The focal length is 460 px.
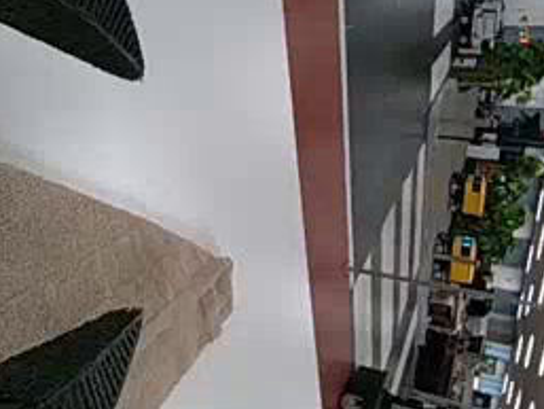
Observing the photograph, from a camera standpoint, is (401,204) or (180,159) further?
(401,204)

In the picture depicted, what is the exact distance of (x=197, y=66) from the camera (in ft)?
1.226

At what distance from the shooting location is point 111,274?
295 mm

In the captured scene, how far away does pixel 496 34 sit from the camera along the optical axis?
9170 mm

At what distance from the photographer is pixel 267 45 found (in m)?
0.463

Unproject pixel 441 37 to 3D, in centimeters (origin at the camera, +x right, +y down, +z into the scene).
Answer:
(253.5, -250.7, 654.5)

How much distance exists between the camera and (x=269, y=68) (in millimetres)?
473

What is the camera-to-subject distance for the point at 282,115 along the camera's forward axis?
511 mm

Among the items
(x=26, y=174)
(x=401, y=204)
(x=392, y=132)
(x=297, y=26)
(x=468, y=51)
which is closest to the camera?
(x=26, y=174)

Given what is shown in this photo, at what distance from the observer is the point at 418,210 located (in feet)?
21.473

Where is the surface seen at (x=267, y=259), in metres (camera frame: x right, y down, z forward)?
(-0.003, 0.063, 0.534)

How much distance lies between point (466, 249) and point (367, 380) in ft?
15.541

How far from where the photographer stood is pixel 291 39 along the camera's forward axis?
233.4 cm

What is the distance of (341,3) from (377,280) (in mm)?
2931

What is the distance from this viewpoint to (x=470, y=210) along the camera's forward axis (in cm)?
917.8

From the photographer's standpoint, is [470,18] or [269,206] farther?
[470,18]

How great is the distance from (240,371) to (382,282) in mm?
4664

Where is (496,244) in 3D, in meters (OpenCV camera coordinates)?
(4.792, 0.864, 9.320)

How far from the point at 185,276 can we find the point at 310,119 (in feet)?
8.023

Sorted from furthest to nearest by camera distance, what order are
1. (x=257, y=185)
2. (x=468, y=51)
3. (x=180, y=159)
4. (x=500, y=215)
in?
(x=500, y=215), (x=468, y=51), (x=257, y=185), (x=180, y=159)

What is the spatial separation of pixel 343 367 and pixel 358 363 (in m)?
0.514

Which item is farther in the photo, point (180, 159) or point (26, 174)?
point (180, 159)

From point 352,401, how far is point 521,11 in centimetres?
1336.0
